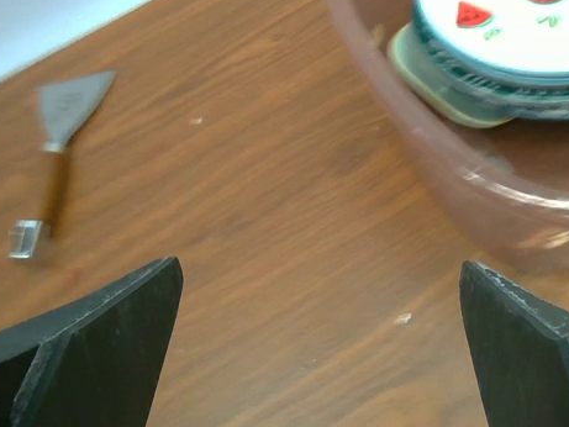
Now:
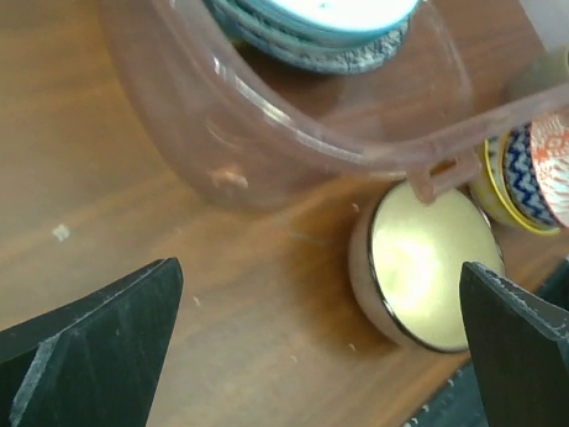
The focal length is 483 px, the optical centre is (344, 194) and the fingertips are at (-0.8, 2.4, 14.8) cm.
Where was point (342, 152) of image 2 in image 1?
out of view
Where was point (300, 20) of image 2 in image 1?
[567, 75]
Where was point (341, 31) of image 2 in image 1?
out of view
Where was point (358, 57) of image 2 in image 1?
out of view
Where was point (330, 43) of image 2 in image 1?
out of view
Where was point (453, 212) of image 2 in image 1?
out of view
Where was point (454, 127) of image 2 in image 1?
out of view
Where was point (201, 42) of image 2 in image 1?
[448, 158]
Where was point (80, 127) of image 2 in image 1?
[402, 231]
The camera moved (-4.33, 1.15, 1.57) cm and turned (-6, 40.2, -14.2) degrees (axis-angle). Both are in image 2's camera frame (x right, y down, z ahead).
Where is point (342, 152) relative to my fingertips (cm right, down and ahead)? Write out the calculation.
Match in image 1: out of view, so can't triangulate
Depth by eye: about 20.2 cm
Right of the camera = (x - centre x) * depth / focal length = (342 - 344) * 20.2 / 483 = -0.1 cm
Down from the camera = (y - centre y) * depth / focal length = (152 - 194) * 20.2 / 483 = -1.8 cm
From the fingertips = (right, down, depth) - fingertips = (-0.1, -1.8, 20.2) - (-0.8, 2.4, 14.8) = (0.7, -4.2, 5.4) cm
Between the fingers? no
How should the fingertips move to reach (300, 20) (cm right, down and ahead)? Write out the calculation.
Match in image 1: (567, 75)
Lens distortion: small
Corrected for the turn = (567, 75) rotated by (6, -40.2, 14.2) degrees = (243, 44)
Shift in x = 243 - 300 = -57 px
Pixels from centre = 243 - 344 = -101 px
Depth = (focal length * move right - pixels from centre * move ahead) / shift = (483 * (-4.33) - (-101) * 1.57) / (-57) = (-2091.39 - (-158.57)) / (-57) = -1932.82 / (-57) = 33.9 cm
Right of the camera = (x - centre x) * depth / focal length = (300 - 344) * 33.9 / 483 = -3.1 cm
Down from the camera = (y - centre y) * depth / focal length = (20 - 194) * 33.9 / 483 = -12.2 cm
From the fingertips = (right, down, depth) - fingertips = (-3.1, -12.2, 33.9) - (-0.8, 2.4, 14.8) = (-2.3, -14.6, 19.1) cm
Between the fingers? no
